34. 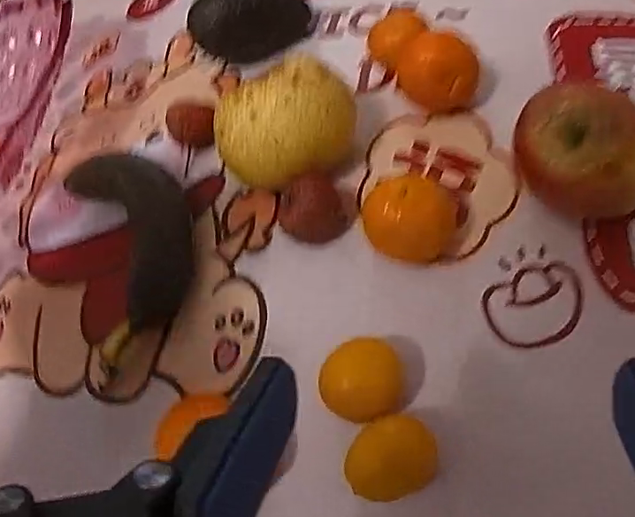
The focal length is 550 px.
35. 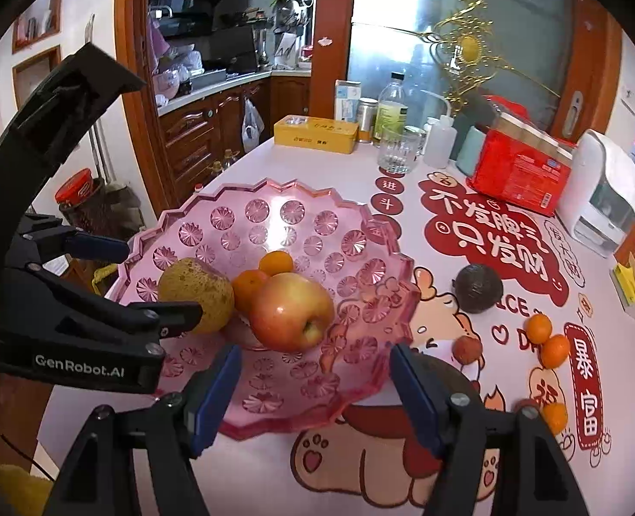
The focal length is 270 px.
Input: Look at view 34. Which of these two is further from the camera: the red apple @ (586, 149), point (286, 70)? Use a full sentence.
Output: Comparing point (286, 70) and the red apple @ (586, 149), the more distant object is point (286, 70).
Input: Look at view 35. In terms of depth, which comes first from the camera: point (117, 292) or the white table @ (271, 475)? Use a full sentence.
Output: Point (117, 292) and the white table @ (271, 475) differ in depth, and the closer of them is the white table @ (271, 475).
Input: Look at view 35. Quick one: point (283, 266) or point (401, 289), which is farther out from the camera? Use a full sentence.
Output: Comparing how far point (401, 289) and point (283, 266) are from the camera, the farther is point (283, 266).
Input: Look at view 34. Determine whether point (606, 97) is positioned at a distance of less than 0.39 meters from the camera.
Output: Yes
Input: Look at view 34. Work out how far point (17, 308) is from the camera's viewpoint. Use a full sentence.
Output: Point (17, 308) is at a depth of 0.302 meters.
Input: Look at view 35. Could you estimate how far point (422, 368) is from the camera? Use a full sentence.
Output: Point (422, 368) has a depth from the camera of 0.090 meters.
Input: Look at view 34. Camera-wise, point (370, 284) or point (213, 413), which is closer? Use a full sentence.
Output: From the camera's viewpoint, the closer of point (370, 284) and point (213, 413) is point (213, 413).
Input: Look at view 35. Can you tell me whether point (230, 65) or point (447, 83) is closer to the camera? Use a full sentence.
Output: In the comparison between point (230, 65) and point (447, 83), the closer to the camera is point (447, 83).
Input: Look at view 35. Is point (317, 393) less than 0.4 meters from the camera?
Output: Yes
